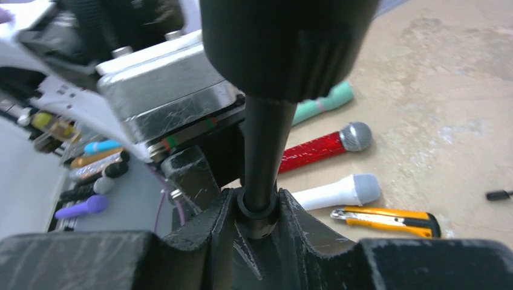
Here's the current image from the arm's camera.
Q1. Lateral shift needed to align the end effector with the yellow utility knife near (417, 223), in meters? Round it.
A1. right by 0.21 meters

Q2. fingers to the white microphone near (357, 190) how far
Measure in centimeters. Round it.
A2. 27 centimeters

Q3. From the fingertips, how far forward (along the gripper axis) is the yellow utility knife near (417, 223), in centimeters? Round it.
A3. 8 centimeters

